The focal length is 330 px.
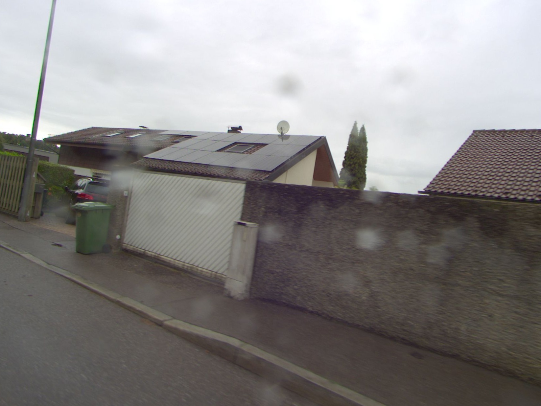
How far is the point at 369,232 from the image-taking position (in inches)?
170

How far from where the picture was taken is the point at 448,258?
375 centimetres

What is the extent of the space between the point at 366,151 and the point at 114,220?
431 inches

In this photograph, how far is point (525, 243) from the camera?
3.36 metres

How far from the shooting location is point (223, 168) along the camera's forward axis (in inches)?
595

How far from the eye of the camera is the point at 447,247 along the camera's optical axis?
12.3 ft

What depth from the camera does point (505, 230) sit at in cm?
346

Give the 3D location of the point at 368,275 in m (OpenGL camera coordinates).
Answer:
(1.26, -0.90, -4.21)

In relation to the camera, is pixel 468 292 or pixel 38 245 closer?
pixel 468 292

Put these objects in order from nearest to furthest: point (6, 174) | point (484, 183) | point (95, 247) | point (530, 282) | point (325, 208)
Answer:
point (530, 282) → point (325, 208) → point (95, 247) → point (484, 183) → point (6, 174)

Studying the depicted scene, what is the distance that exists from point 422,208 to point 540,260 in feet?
4.05

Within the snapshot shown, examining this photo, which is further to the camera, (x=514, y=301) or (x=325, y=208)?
(x=325, y=208)

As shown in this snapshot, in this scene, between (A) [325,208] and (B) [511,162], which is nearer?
(A) [325,208]

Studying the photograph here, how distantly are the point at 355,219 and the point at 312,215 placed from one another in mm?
650

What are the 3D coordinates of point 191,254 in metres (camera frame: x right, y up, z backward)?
(-1.52, -0.96, -6.55)

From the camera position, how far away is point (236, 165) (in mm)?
15079

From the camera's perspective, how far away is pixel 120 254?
7556mm

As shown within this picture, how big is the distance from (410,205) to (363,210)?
2.03 ft

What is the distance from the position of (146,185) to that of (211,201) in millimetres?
2062

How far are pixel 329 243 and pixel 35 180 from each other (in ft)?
32.9

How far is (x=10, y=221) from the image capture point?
10090 millimetres

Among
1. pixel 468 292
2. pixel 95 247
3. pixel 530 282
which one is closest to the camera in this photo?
pixel 530 282

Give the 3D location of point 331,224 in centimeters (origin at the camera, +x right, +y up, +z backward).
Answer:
(86, -28, -462)
